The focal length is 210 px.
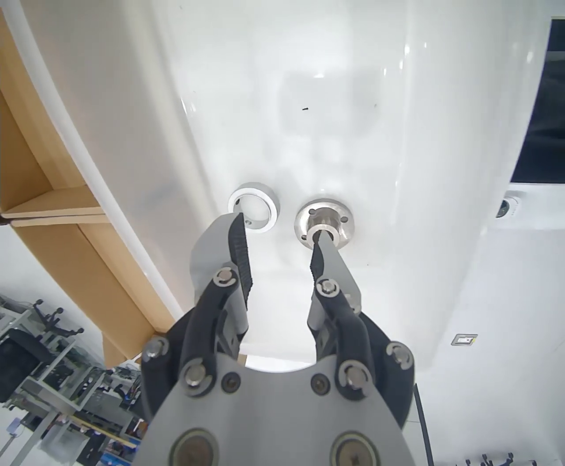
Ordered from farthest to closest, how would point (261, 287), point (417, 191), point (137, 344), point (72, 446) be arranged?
point (72, 446), point (137, 344), point (261, 287), point (417, 191)

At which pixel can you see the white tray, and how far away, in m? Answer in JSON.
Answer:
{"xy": [330, 110], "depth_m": 0.153}

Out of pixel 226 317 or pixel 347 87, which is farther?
pixel 347 87

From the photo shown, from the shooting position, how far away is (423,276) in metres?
0.215

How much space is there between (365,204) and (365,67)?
0.102 meters

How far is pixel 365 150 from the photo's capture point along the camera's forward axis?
163mm

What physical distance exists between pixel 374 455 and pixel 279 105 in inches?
7.44

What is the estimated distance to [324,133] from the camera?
16.2 cm

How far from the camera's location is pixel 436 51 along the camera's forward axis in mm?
121

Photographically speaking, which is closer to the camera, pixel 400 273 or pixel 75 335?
pixel 400 273

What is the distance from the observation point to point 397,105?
0.143 meters

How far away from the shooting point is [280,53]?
0.139 meters

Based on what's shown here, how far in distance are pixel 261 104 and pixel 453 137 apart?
0.144 m

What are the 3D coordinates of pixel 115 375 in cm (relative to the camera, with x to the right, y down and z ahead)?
(-248.8, 216.1, 308.6)

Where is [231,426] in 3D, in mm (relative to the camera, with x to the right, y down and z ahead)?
(-11, 47, 50)

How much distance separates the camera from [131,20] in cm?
14.0

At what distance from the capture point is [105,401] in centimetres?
292.3

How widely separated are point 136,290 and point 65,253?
11.6 centimetres
